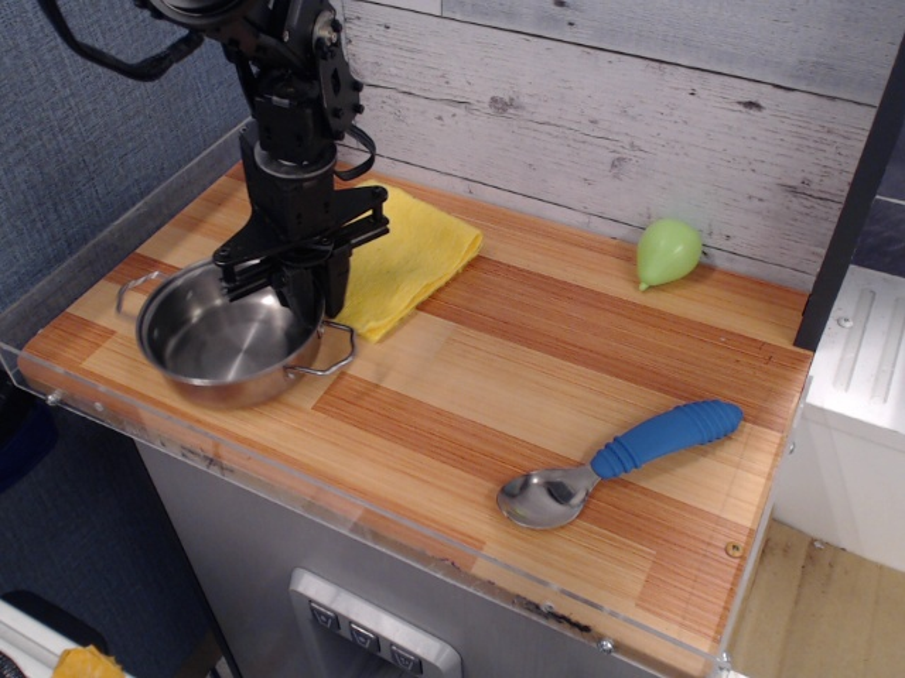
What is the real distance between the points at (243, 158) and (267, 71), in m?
0.05
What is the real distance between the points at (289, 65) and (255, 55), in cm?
1.5
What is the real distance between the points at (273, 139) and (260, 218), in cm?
5.8
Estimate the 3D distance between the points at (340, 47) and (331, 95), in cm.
2.1
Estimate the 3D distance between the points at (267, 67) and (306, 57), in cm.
5.6
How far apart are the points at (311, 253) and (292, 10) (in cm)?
15.2
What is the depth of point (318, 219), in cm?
44.4
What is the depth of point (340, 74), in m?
0.39
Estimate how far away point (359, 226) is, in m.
0.48
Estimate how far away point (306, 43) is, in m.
0.36
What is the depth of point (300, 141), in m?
0.40
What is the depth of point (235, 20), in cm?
31.2
